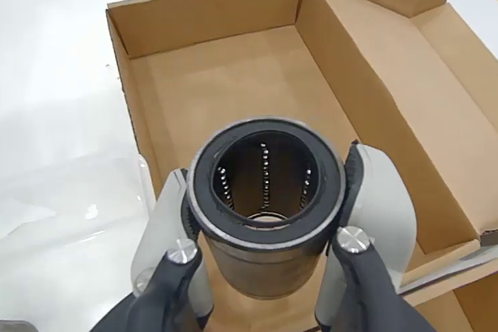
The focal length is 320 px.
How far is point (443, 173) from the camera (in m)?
0.25
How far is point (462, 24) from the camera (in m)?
0.44
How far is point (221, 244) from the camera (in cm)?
10.0
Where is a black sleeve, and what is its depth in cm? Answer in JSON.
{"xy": [263, 237], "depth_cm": 9.9}
